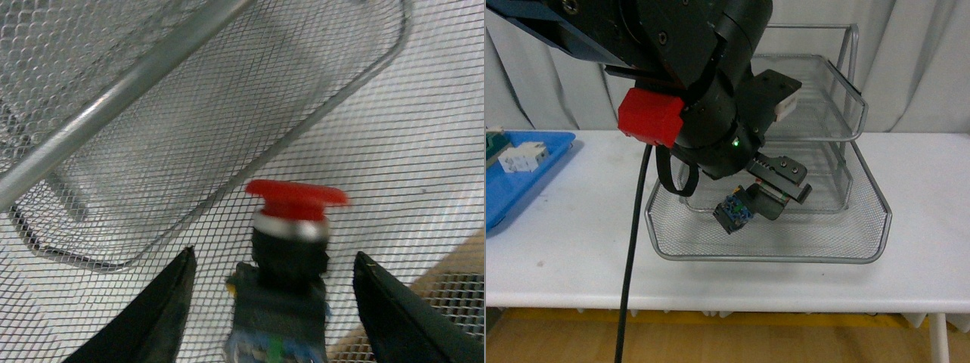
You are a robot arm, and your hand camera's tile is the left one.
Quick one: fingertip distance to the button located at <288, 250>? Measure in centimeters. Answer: 0.7
